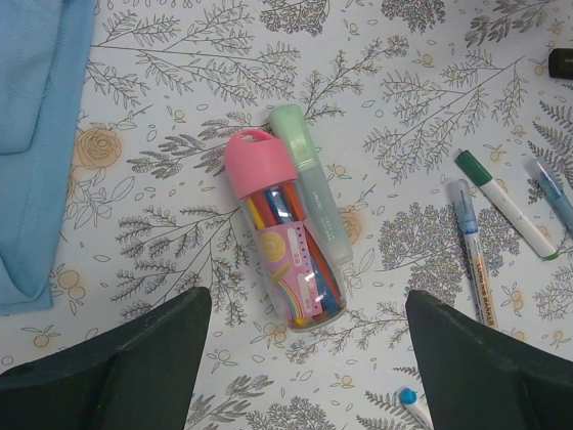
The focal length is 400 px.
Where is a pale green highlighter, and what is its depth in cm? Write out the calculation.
Location: (285, 120)
Edge pixels: (281, 106), (346, 262)
Apparent span = sqrt((346 - 281)^2 + (262 - 106)^2) = 169 px
Actual span ≈ 11.7 cm
Depth = focal length * actual span / apparent span = 400 * 11.7 / 169 = 27.7 cm
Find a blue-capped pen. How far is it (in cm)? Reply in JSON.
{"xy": [538, 168], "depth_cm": 33.3}
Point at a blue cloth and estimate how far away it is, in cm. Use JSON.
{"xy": [40, 36], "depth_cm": 24.0}
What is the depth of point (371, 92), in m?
0.307
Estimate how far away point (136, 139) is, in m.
0.267
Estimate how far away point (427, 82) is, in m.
0.318
